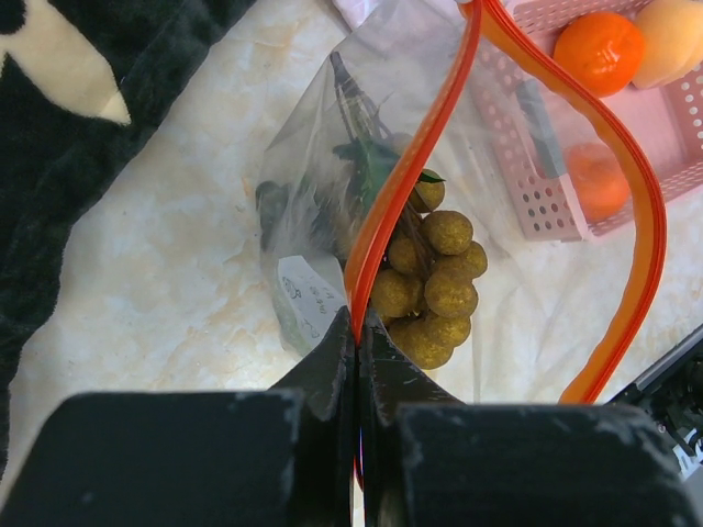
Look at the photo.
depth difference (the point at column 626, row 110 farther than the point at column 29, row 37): 0.29 m.
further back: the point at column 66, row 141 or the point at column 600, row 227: The point at column 600, row 227.
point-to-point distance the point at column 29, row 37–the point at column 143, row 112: 0.08 m.
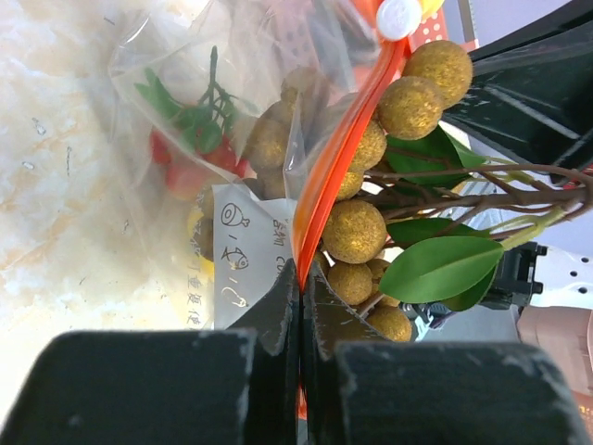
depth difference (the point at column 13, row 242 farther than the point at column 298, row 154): 0.07 m.
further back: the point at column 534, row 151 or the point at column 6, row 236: The point at column 6, row 236.
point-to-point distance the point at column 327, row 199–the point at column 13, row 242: 0.21 m.
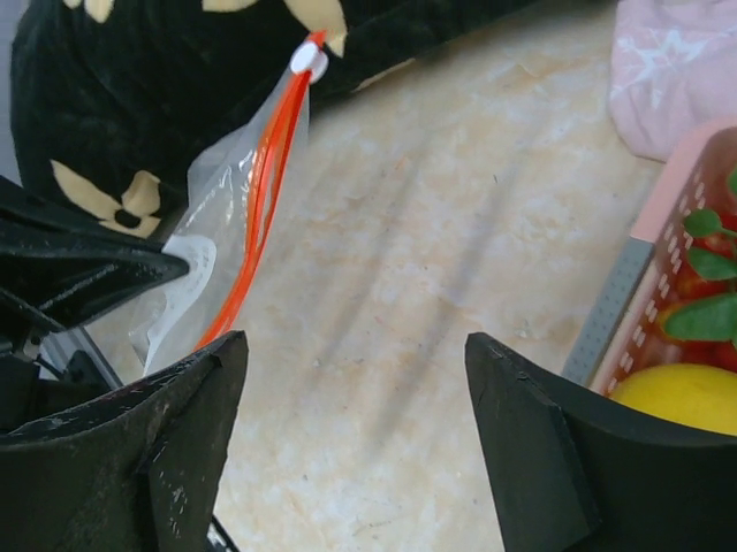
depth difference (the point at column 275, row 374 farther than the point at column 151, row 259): 0.16 m.
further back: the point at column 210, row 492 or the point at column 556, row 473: The point at column 210, row 492.
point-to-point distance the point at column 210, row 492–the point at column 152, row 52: 0.42 m.
